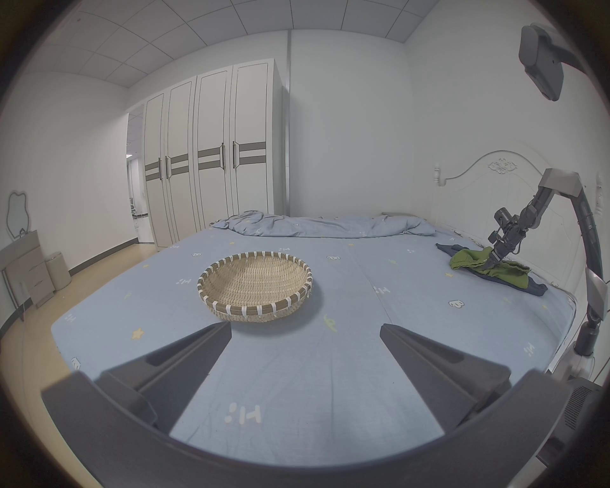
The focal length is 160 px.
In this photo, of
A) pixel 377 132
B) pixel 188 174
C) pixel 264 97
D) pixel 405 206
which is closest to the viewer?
pixel 264 97

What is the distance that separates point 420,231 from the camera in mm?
997

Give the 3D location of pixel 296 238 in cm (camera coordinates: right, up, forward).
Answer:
(-6.3, 3.3, 90.5)

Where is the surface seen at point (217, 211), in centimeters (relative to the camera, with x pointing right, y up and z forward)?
(-86.6, 31.7, 144.6)

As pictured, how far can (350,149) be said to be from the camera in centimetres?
170.1

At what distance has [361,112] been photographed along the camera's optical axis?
154.3 centimetres

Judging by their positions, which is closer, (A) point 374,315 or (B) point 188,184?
(A) point 374,315

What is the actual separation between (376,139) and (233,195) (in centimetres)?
168.4

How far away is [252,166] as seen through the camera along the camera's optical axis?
4.278 feet

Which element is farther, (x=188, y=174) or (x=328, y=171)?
(x=328, y=171)

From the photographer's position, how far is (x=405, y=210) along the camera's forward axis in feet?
6.270

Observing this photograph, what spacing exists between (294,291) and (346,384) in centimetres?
25.4

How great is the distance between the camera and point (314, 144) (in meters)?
1.696

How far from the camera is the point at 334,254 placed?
2.253 feet

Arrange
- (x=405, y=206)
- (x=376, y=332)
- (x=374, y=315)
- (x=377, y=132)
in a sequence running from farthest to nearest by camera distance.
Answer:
1. (x=405, y=206)
2. (x=377, y=132)
3. (x=374, y=315)
4. (x=376, y=332)

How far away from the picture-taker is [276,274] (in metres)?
0.495

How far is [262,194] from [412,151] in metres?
1.863

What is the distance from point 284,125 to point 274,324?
1.977 m

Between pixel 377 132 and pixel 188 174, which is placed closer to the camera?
pixel 188 174

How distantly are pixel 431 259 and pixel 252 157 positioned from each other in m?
1.468

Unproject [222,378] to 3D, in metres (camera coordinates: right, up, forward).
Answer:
(-0.139, -0.219, 0.199)

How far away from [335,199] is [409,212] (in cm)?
101.1

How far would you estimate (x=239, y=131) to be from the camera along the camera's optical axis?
1.198 meters
